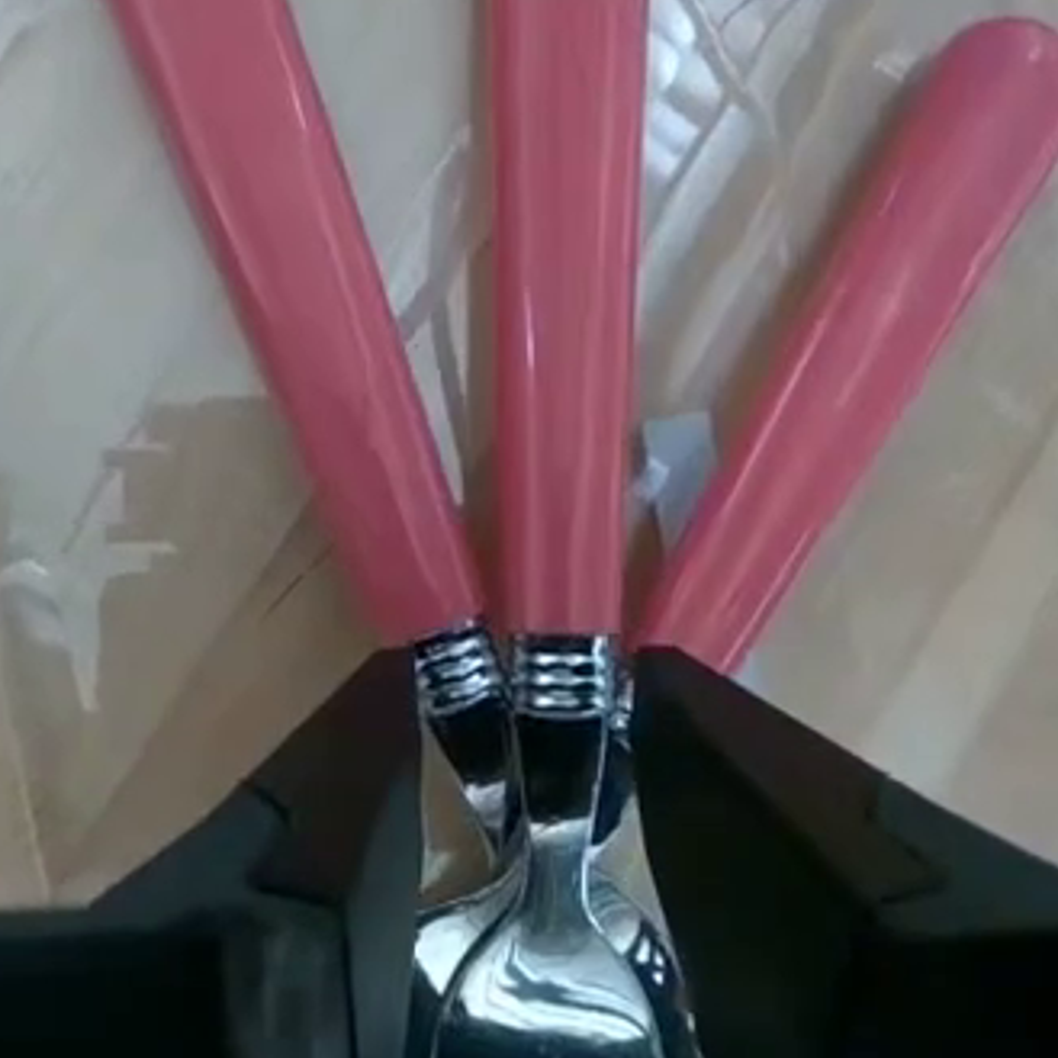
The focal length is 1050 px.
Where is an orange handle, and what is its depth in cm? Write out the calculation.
Pixel: (988, 120)
Endpoints: (799, 309), (921, 380)
Size in the image = √((921 − 799)² + (380 − 309)²) = 141 px
True size ≈ 1.7 cm
Depth = focal length × true size / size in the image = 1050 × 1.7 / 141 = 12.7 cm
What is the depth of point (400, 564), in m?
0.117
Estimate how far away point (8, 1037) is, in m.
0.035
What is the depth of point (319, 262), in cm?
11.6
